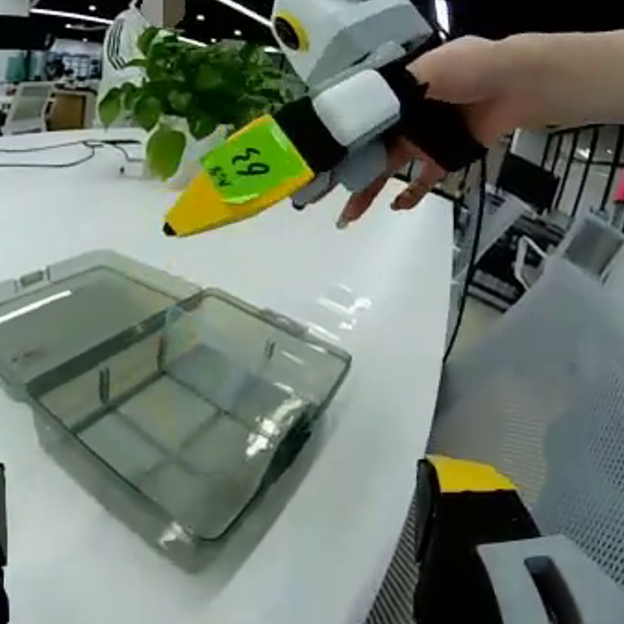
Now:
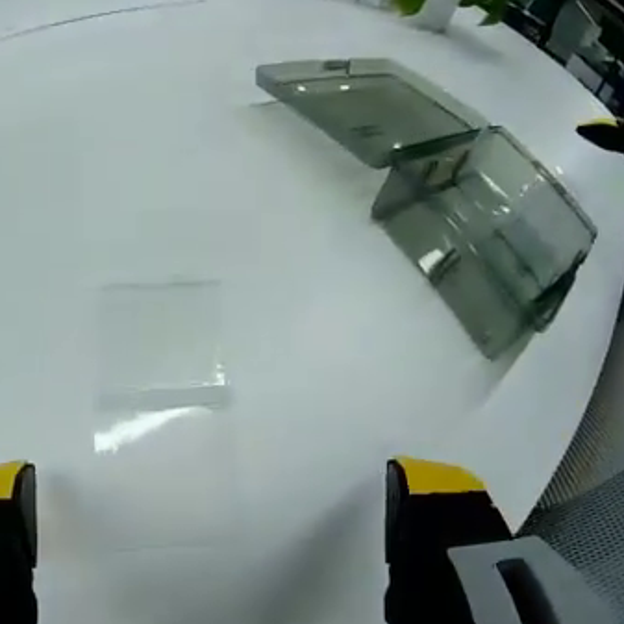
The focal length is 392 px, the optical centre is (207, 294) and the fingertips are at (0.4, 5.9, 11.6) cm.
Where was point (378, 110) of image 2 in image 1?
[60, 322]
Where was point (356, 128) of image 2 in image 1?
[17, 358]
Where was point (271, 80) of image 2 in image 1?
out of view
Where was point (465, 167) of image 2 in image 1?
[171, 350]
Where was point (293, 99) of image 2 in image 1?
out of view
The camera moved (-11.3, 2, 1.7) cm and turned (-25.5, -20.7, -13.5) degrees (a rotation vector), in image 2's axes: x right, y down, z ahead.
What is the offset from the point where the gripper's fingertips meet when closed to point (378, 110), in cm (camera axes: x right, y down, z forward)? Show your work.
Same point in image 1: (60, 322)
Lens distortion: too large to triangulate
Estimated depth ≈ 23.1 cm
Right of the camera ≈ 11.9 cm
Down from the camera ≈ -12.8 cm
From the fingertips = (right, down, depth) - fingertips = (11.9, -12.8, 23.1) - (0.4, 5.9, 11.6) = (11.5, -18.7, 11.5) cm
If I closed now, would that point be between the fingertips? no
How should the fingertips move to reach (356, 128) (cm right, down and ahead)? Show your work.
Same point in image 1: (17, 358)
Lens distortion: too large to triangulate
Estimated depth ≈ 20.9 cm
Right of the camera ≈ 9.0 cm
Down from the camera ≈ -10.0 cm
From the fingertips = (right, down, depth) - fingertips = (9.0, -10.0, 20.9) - (0.4, 5.9, 11.6) = (8.6, -15.9, 9.3) cm
If I closed now, would that point be between the fingertips? no
